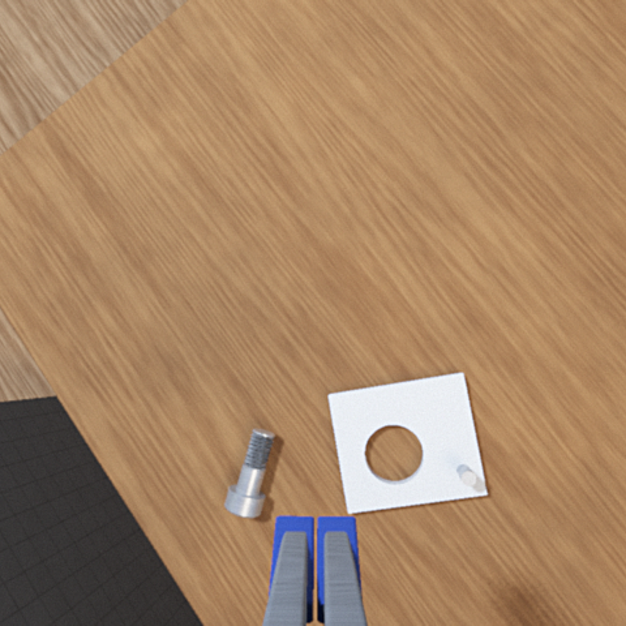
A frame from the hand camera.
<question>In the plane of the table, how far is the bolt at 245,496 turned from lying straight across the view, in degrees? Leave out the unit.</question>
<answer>74</answer>
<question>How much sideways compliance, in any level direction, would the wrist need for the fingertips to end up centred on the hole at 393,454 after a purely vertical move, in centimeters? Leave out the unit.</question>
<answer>2.7</answer>
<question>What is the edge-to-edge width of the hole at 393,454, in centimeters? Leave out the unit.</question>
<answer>3.9</answer>
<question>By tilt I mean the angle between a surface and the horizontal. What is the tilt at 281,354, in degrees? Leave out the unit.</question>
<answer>0</answer>
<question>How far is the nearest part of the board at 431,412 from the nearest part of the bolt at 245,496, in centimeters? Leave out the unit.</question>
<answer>4.0</answer>
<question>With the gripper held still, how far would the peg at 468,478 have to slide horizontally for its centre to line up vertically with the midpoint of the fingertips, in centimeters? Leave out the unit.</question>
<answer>7.1</answer>
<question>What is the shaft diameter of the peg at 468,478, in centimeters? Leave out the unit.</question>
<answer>0.9</answer>
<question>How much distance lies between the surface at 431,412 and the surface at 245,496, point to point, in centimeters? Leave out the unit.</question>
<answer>13.2</answer>
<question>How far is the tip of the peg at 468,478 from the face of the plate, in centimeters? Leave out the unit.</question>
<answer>2.3</answer>
